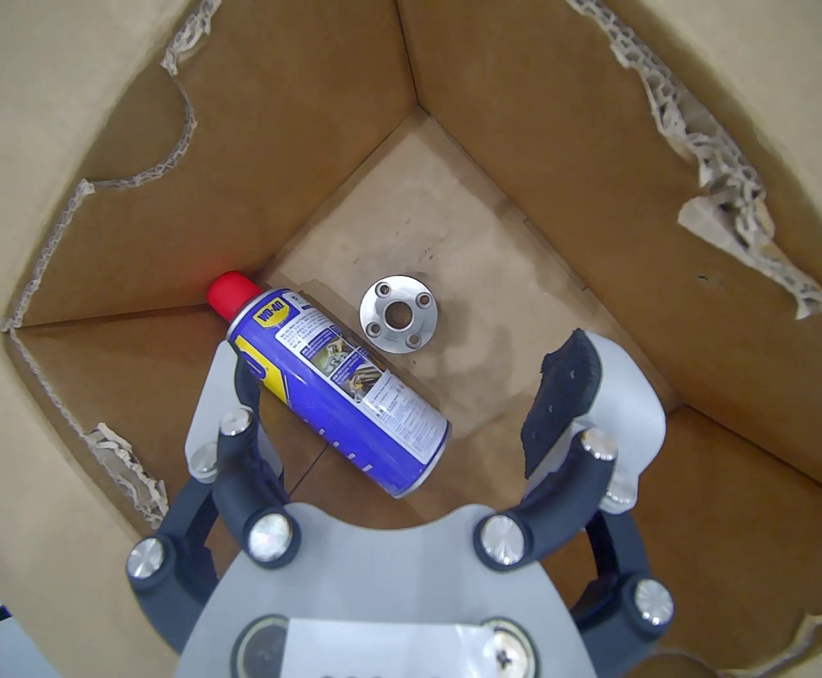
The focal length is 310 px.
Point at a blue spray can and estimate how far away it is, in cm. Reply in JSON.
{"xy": [341, 384], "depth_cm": 19.2}
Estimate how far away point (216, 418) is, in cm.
8.8
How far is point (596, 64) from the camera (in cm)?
7.4
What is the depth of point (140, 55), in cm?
8.4
